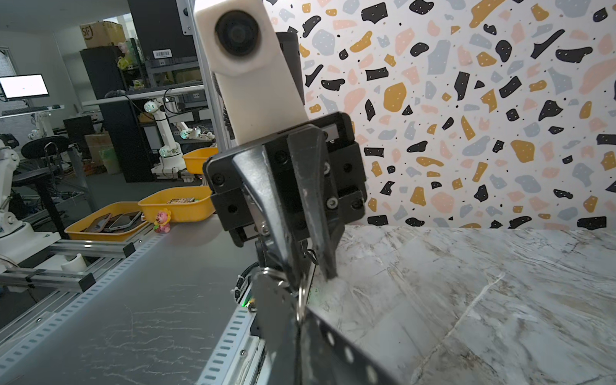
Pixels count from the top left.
sensor-to-spot at (480, 50) distance: 57.0 centimeters
sensor-to-spot at (304, 118) distance: 20.4 centimeters
sensor-to-spot at (602, 138) distance: 57.9 centimeters
sensor-to-spot at (448, 37) distance: 57.4 centimeters
sensor-to-spot at (521, 119) distance: 60.1 centimeters
